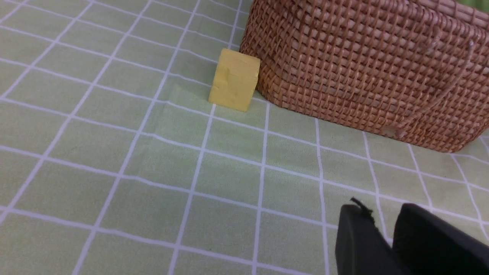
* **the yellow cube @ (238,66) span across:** 3.3 centimeters
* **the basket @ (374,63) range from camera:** 27.0 centimeters
